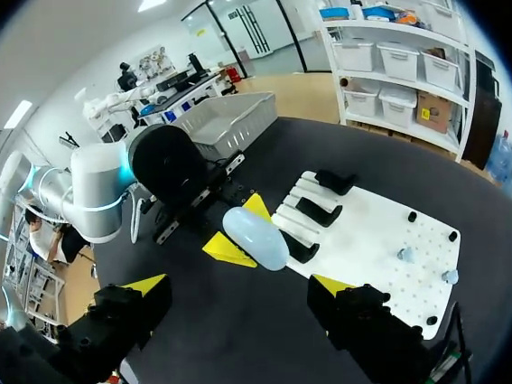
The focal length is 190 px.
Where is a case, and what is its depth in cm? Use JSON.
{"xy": [256, 236], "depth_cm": 12.0}
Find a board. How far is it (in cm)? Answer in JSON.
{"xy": [365, 245], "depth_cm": 20.7}
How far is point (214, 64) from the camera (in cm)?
383.4
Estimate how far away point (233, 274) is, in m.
0.27
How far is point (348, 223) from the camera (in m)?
0.23
